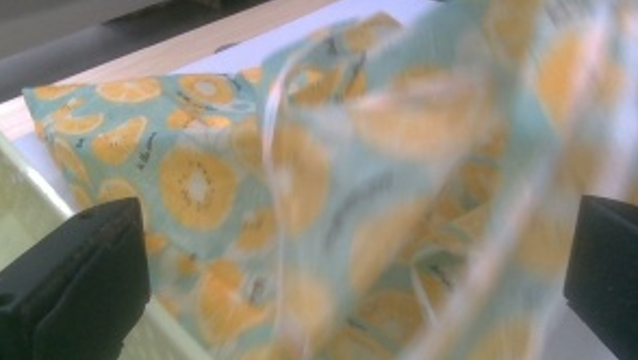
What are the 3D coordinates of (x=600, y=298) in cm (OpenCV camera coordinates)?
(5.1, 2.1, 8.5)

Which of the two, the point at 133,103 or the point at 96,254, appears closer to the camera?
the point at 96,254

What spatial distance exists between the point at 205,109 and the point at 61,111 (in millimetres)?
103

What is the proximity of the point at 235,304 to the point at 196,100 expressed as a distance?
184 millimetres

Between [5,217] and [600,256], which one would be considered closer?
[600,256]

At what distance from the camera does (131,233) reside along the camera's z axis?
8.4 centimetres

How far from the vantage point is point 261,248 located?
0.909ft

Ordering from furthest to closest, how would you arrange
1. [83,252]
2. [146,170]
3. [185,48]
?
[185,48]
[146,170]
[83,252]

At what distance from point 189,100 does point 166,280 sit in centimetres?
16.0

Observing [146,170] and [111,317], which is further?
[146,170]

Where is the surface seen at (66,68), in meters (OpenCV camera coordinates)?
(-0.836, -0.369, 1.541)

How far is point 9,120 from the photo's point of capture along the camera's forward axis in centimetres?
41.9

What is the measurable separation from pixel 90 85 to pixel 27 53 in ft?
4.431

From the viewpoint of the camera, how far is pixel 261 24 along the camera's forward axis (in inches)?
23.18

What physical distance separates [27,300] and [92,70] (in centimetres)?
49.5

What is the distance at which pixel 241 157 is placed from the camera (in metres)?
0.301

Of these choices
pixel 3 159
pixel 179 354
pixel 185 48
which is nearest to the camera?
pixel 179 354

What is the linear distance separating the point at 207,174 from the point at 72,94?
0.148 m

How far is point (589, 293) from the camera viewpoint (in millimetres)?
88

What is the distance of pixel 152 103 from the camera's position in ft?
1.157

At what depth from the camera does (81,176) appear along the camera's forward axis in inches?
11.87

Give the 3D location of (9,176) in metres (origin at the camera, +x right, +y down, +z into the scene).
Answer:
(-0.168, -0.002, 0.251)

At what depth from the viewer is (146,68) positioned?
1.640 ft
